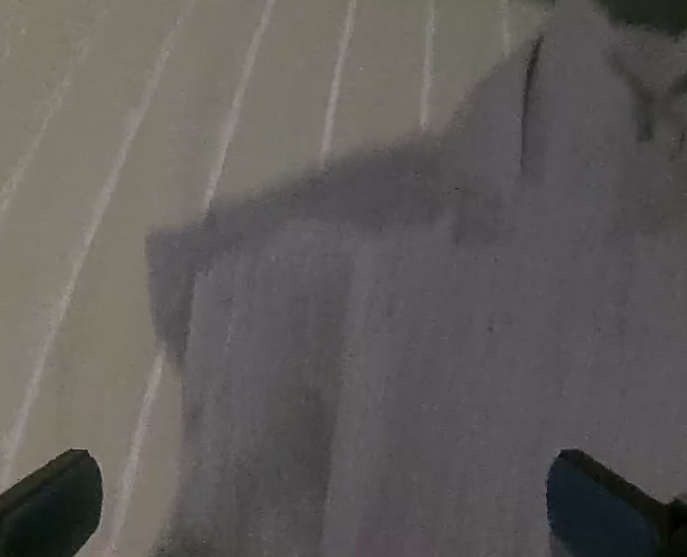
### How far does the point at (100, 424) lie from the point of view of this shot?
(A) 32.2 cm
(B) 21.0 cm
(B)

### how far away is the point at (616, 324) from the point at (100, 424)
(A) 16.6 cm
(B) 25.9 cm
(A)

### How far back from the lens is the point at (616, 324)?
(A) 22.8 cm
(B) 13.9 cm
(A)

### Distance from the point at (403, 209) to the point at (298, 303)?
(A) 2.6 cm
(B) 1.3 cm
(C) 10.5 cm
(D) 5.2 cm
(D)

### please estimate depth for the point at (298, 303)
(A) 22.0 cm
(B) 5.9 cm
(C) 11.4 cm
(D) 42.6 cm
(A)

